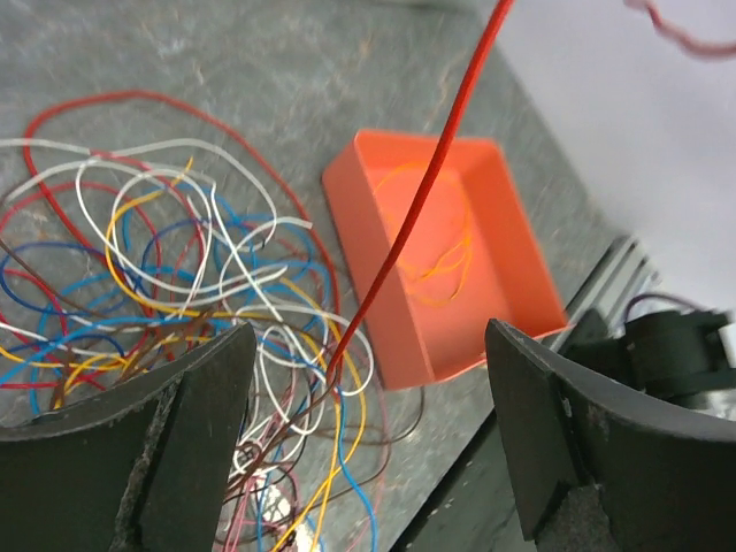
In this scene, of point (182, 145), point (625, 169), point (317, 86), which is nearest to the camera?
point (182, 145)

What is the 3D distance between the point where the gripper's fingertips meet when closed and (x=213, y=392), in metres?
0.06

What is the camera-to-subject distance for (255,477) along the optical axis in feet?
0.92

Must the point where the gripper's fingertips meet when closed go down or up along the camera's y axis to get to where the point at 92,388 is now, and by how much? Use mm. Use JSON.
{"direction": "down", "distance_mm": 42}

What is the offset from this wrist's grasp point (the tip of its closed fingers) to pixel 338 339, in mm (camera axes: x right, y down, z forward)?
(-26, 29, 196)

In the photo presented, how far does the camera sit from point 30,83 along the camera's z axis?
0.28 m

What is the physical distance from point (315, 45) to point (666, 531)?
1.529 ft

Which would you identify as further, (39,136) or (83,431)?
(39,136)

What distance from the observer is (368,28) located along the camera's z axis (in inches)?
19.29

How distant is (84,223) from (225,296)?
9.4 centimetres

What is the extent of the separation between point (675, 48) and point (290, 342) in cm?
59.3

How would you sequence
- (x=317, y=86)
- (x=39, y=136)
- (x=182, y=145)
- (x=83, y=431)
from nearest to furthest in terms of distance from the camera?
(x=83, y=431)
(x=39, y=136)
(x=182, y=145)
(x=317, y=86)

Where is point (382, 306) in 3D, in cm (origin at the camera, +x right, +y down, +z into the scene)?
(0.6, 2.2, 34.1)

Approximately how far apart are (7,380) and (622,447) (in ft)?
0.92

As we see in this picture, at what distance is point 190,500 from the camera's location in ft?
0.32

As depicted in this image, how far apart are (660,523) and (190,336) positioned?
10.62 inches

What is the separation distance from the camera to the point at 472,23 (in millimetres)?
624

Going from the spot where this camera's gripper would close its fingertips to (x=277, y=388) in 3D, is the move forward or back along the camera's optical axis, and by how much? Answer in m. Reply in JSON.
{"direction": "forward", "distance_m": 0.158}

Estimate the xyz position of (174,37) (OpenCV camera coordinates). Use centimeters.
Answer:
(-15.7, -18.8, 34.9)

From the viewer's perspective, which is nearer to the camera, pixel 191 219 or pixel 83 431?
pixel 83 431

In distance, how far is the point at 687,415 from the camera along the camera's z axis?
0.237ft

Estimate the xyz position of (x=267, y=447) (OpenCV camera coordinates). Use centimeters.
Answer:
(-6.8, 10.9, 28.7)

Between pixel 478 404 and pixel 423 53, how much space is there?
404 millimetres

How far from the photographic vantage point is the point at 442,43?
22.26 inches

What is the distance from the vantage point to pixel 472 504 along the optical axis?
1.200ft

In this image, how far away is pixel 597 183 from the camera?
2.222ft
